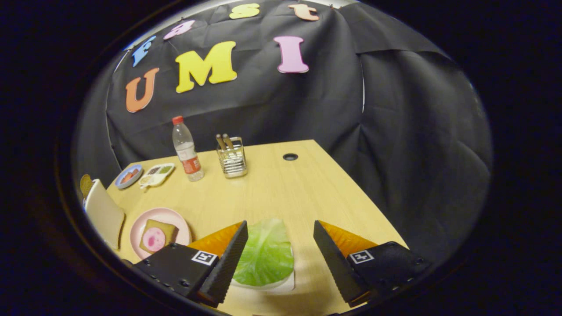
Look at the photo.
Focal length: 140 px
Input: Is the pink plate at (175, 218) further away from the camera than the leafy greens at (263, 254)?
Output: Yes
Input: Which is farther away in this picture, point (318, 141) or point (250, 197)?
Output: point (318, 141)
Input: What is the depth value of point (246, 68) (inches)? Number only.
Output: 21.6
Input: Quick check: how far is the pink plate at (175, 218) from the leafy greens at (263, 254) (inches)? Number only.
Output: 8.5
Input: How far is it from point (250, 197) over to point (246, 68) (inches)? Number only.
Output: 27.3
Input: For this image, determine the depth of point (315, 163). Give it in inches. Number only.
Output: 18.7
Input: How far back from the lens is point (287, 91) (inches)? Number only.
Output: 25.9
